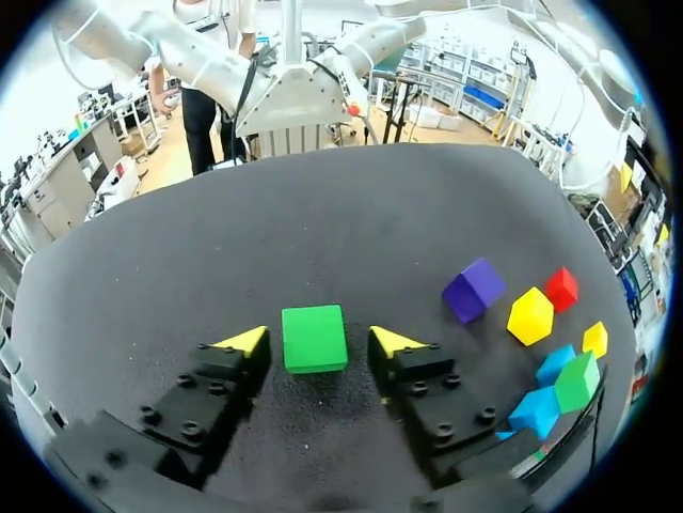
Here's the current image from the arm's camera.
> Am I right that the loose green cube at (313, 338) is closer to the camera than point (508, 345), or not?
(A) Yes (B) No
(A)
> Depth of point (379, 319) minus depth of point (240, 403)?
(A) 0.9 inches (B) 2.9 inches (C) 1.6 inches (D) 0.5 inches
(B)
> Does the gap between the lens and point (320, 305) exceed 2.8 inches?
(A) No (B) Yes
(B)
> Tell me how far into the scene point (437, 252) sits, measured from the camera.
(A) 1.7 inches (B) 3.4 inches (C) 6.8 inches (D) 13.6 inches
(C)
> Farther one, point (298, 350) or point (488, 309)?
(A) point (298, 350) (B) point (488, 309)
(B)
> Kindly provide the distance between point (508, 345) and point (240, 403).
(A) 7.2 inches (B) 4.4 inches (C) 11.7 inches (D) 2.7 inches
(A)
